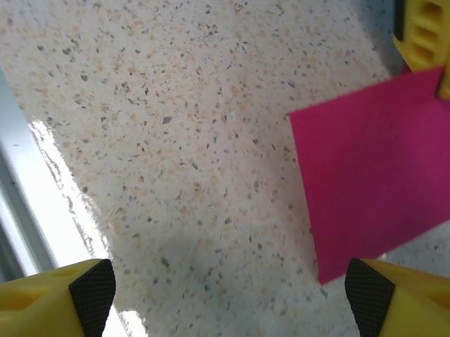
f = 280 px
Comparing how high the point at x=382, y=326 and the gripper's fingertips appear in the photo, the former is lower.
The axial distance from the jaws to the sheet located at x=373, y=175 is 54 millimetres.
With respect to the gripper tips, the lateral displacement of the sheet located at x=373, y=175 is 72 millimetres to the right.
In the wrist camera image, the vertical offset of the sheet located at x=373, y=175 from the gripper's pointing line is 10 millimetres up.
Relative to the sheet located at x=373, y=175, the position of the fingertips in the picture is lower.
